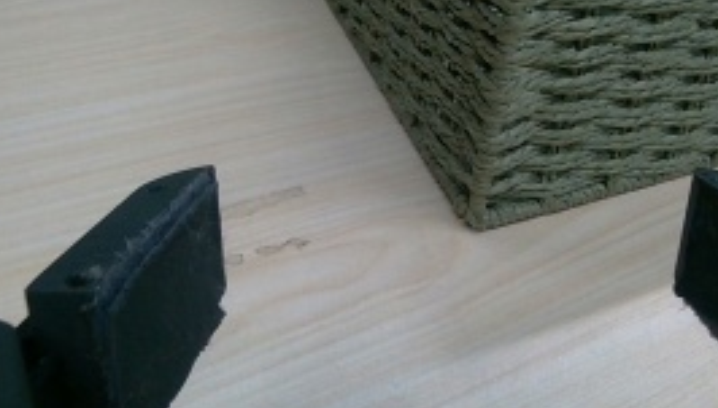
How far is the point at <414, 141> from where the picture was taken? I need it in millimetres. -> 261 millimetres
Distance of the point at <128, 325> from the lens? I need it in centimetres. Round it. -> 7 centimetres
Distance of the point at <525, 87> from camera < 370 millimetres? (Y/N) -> Y
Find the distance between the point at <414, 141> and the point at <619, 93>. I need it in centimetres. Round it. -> 9 centimetres
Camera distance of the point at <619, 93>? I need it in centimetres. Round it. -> 20 centimetres
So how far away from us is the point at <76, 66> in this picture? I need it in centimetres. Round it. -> 31 centimetres
